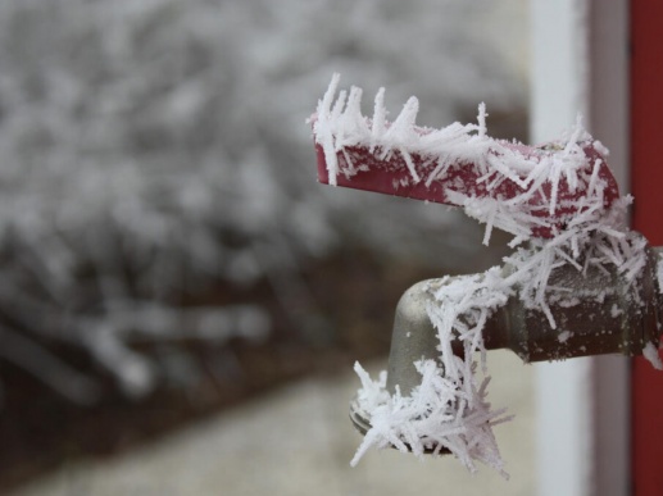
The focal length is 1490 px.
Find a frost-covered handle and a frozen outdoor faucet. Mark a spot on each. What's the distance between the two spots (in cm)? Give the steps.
Frost-covered handle: pixel (462, 164), depth ≈ 46.9 cm
Frozen outdoor faucet: pixel (534, 285), depth ≈ 48.4 cm
Offset across the image ≈ 4.5 cm
Depth offset = 48.4 - 46.9 = 1.5 cm
Straight-line distance = √(offset across the image² + depth offset²) = √(4.5² + 1.5²) = 4.7 cm
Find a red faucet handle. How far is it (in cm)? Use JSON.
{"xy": [475, 181], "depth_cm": 47.1}
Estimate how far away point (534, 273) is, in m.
0.486
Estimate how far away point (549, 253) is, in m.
0.484
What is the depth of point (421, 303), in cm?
50.3
